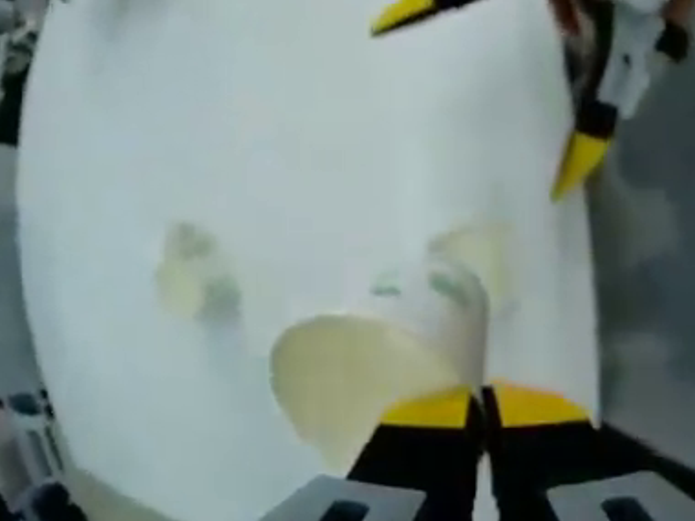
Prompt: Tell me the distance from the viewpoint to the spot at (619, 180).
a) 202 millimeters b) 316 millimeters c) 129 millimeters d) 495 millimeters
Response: b

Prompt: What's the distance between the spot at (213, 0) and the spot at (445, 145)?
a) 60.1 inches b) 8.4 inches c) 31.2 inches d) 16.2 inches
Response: d

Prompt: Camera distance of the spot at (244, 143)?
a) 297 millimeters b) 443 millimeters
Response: b

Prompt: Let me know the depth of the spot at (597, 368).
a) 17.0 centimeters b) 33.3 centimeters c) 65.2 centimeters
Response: b

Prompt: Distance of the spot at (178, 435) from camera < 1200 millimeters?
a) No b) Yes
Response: b

